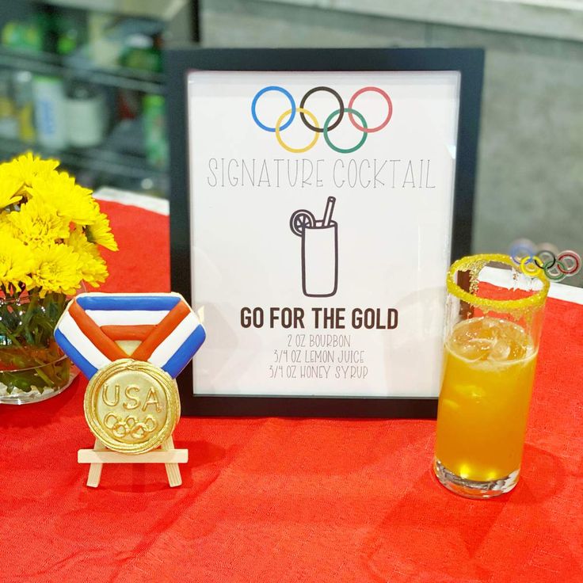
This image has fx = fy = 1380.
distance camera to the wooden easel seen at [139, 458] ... 35.4 in.
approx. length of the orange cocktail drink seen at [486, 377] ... 6.0 in.
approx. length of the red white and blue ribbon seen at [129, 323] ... 3.8 in.
